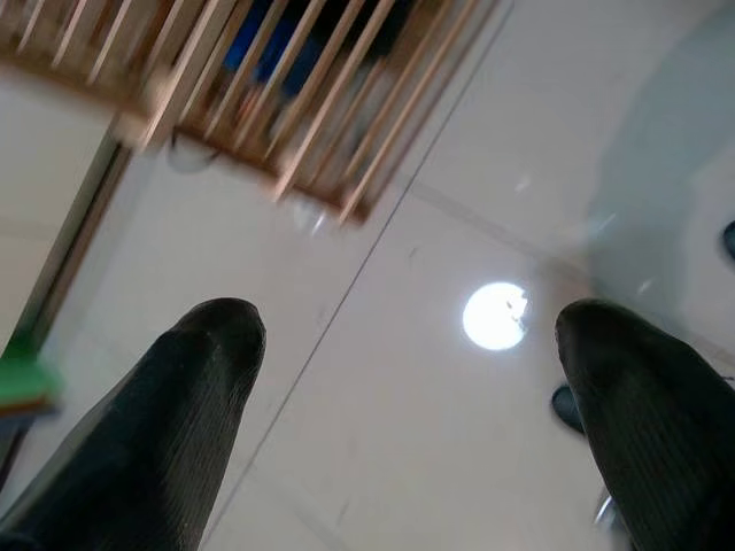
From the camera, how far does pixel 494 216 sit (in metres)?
0.685

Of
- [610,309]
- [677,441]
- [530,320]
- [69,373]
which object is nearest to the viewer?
[677,441]

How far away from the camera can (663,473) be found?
66 mm

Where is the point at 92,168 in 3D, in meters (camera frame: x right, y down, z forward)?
(-0.519, -0.203, 0.859)

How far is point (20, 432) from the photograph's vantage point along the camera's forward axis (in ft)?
3.571

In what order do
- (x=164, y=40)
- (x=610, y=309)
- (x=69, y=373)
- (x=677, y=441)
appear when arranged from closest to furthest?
(x=677, y=441)
(x=610, y=309)
(x=164, y=40)
(x=69, y=373)

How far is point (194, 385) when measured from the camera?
0.067 m

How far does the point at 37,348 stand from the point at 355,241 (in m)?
0.789

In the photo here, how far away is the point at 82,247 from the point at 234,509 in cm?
62.1

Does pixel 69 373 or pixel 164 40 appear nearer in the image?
pixel 164 40

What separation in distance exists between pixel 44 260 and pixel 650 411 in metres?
1.041

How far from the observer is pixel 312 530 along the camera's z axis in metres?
0.796

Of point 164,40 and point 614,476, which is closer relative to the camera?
point 614,476

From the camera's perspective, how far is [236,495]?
0.858 meters

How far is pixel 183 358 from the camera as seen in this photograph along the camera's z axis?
0.070 metres

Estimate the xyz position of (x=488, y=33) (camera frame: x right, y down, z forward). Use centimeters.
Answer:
(17.2, -35.8, 68.0)

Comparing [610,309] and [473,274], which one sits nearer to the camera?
[610,309]

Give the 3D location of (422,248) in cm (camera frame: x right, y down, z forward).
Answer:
(7.8, -4.4, 72.6)

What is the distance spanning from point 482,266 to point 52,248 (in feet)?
2.634

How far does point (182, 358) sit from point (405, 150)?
70.0 centimetres

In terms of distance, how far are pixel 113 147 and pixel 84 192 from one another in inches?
3.98

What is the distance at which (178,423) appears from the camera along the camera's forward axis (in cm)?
6.2

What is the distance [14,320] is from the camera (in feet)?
2.947
